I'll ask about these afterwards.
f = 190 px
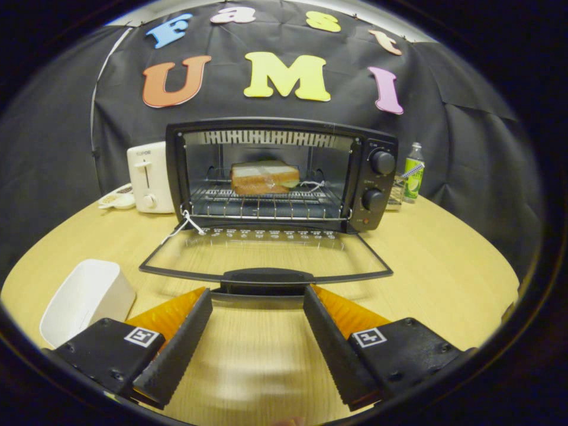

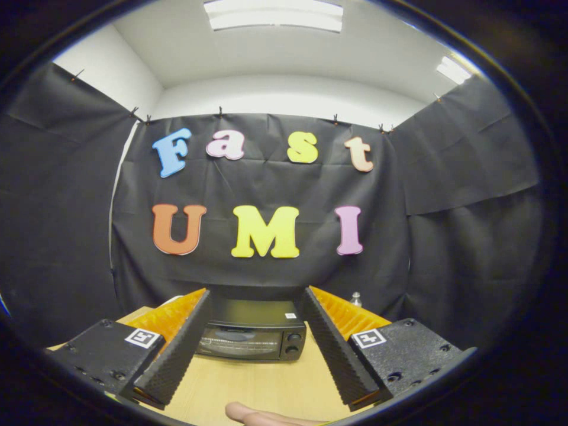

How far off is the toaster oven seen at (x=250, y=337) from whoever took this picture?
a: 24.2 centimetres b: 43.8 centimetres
b
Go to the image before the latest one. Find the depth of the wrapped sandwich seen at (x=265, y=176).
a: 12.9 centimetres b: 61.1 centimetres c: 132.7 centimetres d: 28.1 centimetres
d
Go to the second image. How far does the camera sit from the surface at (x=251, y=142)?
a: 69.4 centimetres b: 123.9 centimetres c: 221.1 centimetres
b
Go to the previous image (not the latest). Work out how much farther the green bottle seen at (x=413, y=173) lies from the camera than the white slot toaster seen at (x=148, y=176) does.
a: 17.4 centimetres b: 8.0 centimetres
b
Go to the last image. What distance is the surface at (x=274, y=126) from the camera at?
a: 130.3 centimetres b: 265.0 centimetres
a
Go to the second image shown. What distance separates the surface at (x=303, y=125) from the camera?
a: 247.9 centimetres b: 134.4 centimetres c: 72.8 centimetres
b
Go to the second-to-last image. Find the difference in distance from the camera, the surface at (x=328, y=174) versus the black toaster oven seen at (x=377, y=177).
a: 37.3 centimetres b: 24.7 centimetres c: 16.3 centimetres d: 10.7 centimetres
d
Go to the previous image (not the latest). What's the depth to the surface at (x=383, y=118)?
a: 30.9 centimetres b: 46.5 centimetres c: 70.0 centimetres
c
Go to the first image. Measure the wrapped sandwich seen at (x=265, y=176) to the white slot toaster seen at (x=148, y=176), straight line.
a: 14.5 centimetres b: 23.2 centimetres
b
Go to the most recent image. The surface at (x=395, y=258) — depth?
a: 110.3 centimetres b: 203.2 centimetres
a
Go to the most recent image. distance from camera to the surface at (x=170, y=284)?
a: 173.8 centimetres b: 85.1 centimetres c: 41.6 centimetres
b
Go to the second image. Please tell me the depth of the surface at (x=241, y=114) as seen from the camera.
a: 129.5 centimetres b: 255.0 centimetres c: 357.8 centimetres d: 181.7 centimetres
a
